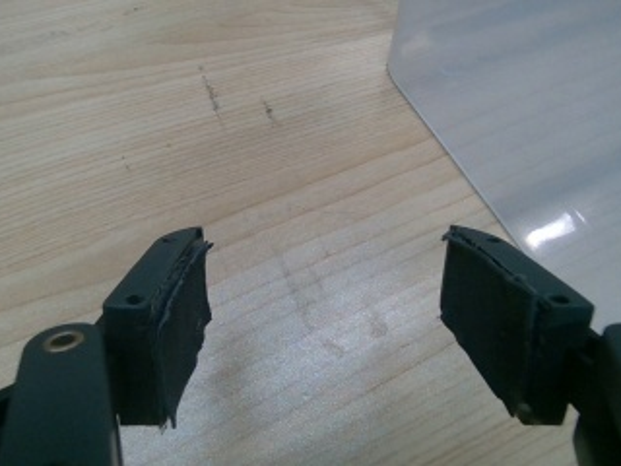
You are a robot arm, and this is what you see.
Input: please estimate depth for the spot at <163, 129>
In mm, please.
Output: It's roughly 175 mm from the lens.
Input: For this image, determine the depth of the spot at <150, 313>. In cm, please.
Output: Roughly 6.7 cm.
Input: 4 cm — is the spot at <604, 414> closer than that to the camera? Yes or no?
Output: No.
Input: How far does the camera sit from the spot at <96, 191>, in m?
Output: Its depth is about 0.159 m.
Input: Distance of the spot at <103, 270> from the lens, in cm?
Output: The depth is 14.4 cm.
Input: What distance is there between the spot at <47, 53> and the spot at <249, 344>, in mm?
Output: Approximately 174 mm.
